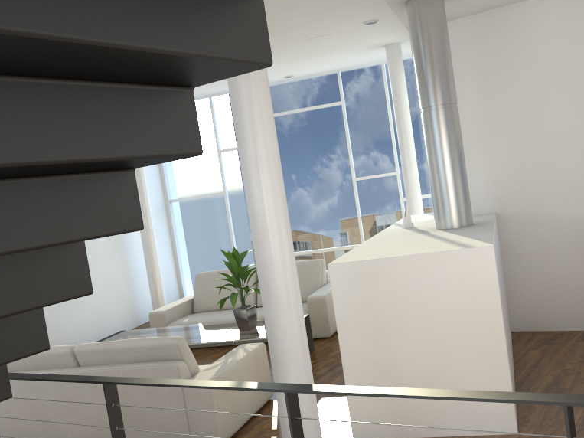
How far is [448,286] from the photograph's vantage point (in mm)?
2979

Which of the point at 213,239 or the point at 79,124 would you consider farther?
the point at 213,239

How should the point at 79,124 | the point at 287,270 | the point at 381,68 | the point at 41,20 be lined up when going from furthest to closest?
the point at 381,68 → the point at 287,270 → the point at 79,124 → the point at 41,20

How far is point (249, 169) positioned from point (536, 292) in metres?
2.88

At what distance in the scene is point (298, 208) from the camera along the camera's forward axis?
307 inches

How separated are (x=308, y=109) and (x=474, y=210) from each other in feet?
10.9

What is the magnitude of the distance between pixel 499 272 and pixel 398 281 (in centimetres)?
63

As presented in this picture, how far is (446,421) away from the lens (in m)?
3.03

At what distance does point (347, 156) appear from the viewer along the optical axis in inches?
299

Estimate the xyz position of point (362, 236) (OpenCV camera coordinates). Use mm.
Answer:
(790, 193, 7582)

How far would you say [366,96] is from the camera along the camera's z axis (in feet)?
24.5

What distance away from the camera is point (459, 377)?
2997 mm

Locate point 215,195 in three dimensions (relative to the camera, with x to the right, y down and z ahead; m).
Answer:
(-0.90, -0.27, 8.06)

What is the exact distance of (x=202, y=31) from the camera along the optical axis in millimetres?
1356

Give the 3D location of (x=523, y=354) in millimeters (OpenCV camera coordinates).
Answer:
(1422, 833, 4104)

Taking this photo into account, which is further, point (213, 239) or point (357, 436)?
point (213, 239)

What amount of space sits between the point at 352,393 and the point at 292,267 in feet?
3.01

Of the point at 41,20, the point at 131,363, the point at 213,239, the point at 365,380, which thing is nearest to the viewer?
the point at 41,20

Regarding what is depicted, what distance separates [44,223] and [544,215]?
3.68 meters

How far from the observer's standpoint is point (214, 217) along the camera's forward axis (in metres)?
8.13

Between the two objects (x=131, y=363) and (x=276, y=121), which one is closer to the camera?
(x=131, y=363)

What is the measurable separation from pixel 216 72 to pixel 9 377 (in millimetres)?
1473

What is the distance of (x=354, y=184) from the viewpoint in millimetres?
7560
